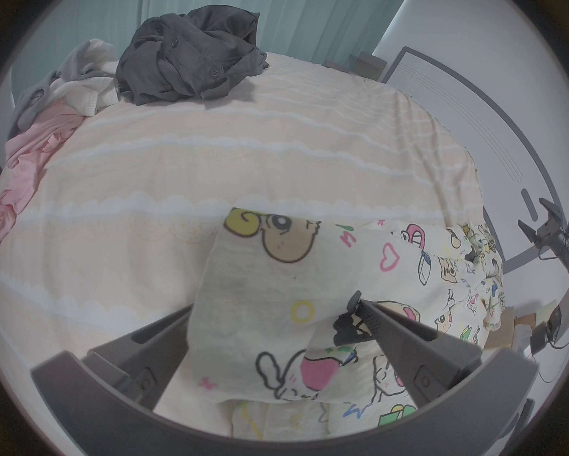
z offset the spot at x=374, y=207 from the spot at x=147, y=230:
6.7 cm
camera range to the spot at x=407, y=127:
39.4 cm
the spot at x=417, y=170 distance from lens:
25.1 cm
